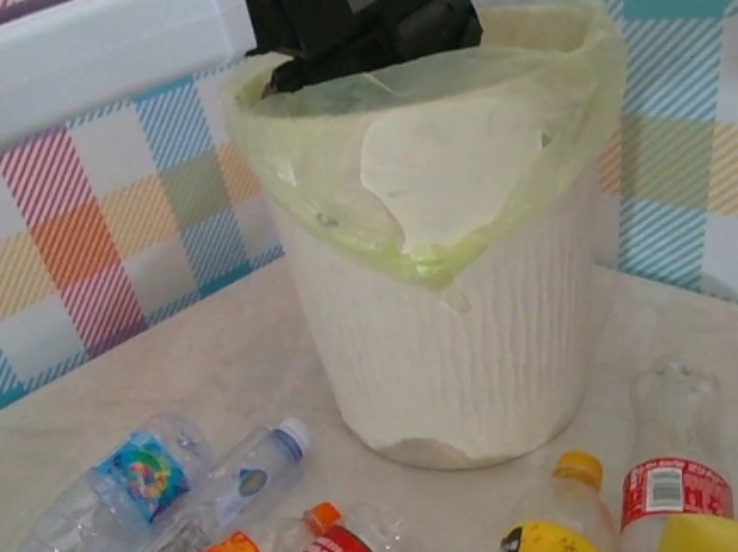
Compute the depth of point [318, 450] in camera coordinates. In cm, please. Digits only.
57.6
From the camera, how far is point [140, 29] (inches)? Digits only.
13.9
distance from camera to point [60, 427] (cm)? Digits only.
67.0
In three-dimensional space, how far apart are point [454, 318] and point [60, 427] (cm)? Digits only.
46.5
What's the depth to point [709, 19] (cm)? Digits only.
59.1
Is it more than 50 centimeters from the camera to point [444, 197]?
No
